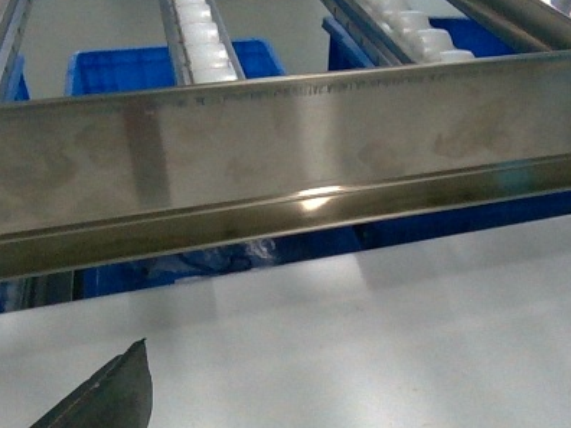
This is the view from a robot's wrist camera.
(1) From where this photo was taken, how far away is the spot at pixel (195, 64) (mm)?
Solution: 370 mm
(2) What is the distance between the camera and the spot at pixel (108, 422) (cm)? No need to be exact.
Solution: 9 cm
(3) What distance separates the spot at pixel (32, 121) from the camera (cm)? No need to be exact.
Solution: 26 cm
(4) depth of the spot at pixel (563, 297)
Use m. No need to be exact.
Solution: 0.41 m
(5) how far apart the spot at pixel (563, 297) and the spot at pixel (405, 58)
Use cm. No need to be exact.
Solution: 21 cm
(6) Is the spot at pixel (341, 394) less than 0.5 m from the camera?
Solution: Yes
